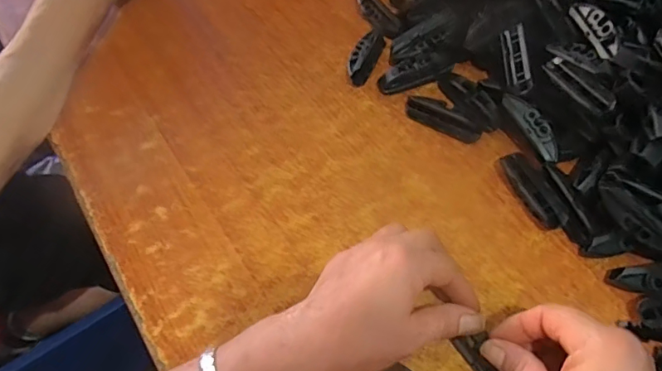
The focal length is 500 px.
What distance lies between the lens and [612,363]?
0.26 m

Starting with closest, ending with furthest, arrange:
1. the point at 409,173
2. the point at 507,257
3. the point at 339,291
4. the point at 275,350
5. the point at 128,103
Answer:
the point at 275,350 < the point at 339,291 < the point at 507,257 < the point at 409,173 < the point at 128,103

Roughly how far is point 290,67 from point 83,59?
0.21 m

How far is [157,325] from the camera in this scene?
0.37 metres

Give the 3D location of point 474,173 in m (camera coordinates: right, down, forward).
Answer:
(0.125, -0.010, 0.433)

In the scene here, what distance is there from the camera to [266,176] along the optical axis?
439 mm

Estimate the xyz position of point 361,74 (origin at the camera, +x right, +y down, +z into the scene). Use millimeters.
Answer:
(29, -107, 482)

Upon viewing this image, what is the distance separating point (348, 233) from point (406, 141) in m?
0.11

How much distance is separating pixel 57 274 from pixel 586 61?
24.58 inches

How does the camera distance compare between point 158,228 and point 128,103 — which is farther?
point 128,103

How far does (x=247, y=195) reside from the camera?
430 millimetres

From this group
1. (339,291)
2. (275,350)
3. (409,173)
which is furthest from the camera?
(409,173)

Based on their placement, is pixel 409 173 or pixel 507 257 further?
pixel 409 173

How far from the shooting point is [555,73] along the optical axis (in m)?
0.42

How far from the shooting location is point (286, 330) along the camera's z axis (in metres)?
0.29

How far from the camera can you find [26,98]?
0.45m

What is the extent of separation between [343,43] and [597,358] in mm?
373

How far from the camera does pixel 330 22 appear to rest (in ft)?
1.76

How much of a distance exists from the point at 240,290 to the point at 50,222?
33.1 centimetres

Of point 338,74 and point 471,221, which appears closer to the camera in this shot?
point 471,221

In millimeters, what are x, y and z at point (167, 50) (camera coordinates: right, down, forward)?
(-176, -147, 540)

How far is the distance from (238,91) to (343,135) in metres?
0.12

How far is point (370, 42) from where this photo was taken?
19.45 inches
